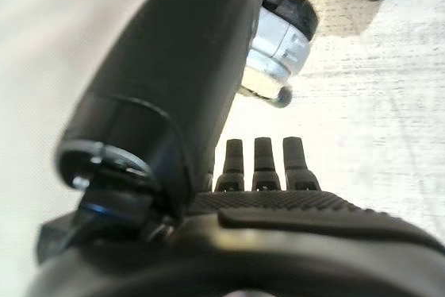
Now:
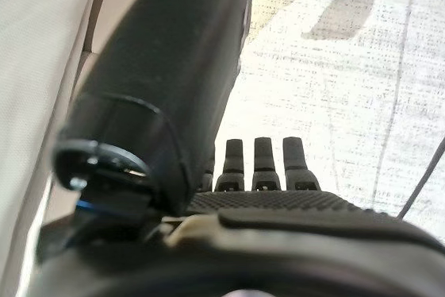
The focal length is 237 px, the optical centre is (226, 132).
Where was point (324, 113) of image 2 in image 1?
[397, 125]
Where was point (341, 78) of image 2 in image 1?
[409, 83]
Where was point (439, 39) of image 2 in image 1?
out of view
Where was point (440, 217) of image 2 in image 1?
out of view
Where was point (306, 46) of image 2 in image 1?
[360, 57]
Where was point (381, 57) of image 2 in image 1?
out of view
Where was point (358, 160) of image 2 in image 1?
out of view
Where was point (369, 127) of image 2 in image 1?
out of view
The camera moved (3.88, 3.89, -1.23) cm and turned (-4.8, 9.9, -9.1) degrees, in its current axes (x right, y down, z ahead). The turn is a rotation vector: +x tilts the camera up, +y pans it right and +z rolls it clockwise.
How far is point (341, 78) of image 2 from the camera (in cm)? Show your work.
Same point in image 1: (409, 83)
Lens distortion: small
Corrected for the turn = (409, 83) rotated by (4.8, -9.9, 9.1) degrees = (359, 92)
Parallax in x = 359 - 341 = 18 px
Pixels from centre = 359 - 226 = 133 px
Depth = (focal length * move right - pixels from centre * move ahead) / parallax = (237 * 3.88 - 133 * (-1.23)) / 18 = (919.56 - (-163.59)) / 18 = 1083.15 / 18 = 60.2 cm
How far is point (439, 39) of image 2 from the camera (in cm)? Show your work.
Same point in image 1: out of view, so can't triangulate
Depth ~ 57.7 cm
